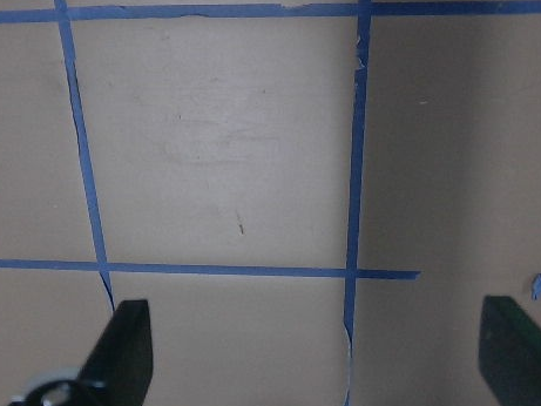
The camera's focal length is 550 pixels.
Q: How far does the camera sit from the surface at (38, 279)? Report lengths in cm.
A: 54.7
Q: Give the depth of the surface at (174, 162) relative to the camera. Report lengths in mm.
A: 478
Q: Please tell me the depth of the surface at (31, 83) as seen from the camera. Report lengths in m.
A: 0.458
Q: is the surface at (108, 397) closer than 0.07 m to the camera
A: No
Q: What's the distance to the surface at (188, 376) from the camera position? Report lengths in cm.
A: 58.5
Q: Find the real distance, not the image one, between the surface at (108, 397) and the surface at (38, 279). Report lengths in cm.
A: 47.9
